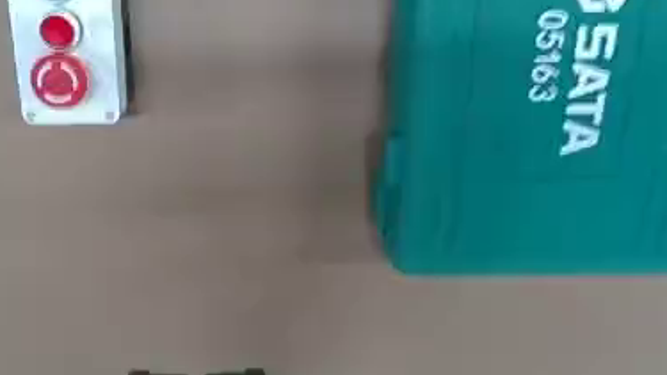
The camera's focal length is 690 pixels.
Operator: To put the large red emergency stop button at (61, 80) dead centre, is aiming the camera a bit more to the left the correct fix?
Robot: yes
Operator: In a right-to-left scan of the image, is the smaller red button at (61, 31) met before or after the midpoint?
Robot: after
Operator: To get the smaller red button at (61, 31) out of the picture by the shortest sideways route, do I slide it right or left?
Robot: left
